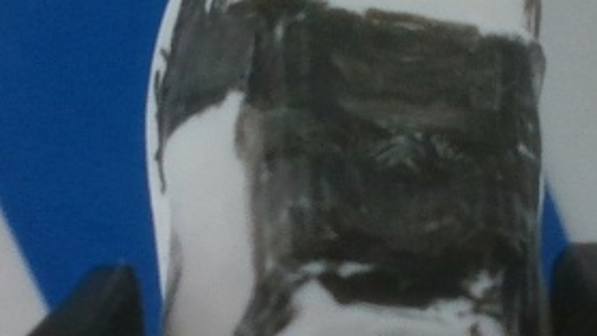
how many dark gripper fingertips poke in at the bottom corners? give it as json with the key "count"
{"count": 2}
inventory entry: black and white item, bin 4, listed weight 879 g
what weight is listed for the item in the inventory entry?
879 g
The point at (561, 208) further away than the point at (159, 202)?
yes
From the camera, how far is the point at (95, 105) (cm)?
17.9 centimetres
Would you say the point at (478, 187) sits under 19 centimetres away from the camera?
yes
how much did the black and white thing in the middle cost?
can't tell from the photo
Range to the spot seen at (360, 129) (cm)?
10.1 centimetres
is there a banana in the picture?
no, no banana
